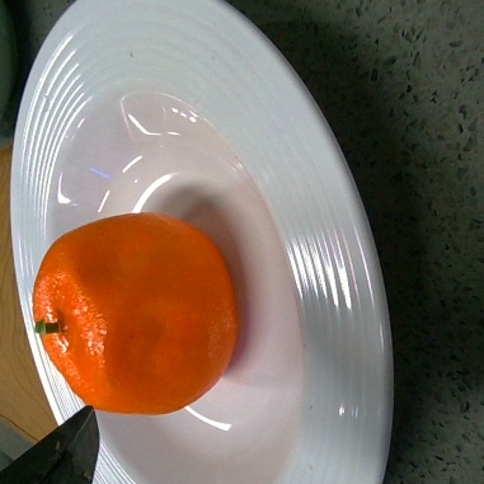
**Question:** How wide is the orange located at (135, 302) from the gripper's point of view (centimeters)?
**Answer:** 6.8 centimeters wide.

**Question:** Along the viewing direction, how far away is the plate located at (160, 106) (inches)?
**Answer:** Estimated at 6.7 inches.

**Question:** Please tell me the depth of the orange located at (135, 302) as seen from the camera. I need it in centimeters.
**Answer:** About 15.5 centimeters from the camera.

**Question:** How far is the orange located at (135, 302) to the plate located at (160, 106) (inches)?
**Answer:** They're about 2.7 inches apart.

